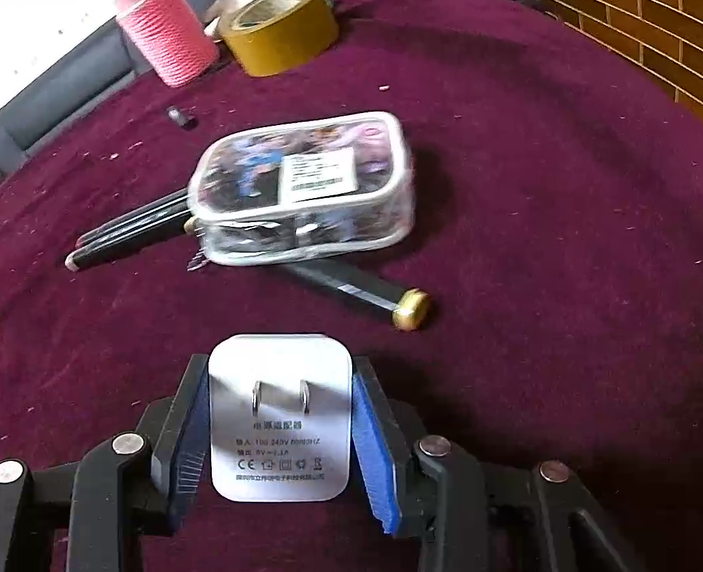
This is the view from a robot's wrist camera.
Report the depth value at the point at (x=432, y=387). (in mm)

Depth: 138 mm.

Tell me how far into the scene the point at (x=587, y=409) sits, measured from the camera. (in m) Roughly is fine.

Its depth is about 0.11 m.

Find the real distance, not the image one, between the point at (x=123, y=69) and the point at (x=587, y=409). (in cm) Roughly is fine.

158 cm or so.

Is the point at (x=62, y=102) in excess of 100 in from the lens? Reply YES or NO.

NO

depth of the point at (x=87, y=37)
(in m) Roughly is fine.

I'd estimate 1.12 m.

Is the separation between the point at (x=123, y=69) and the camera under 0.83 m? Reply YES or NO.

NO

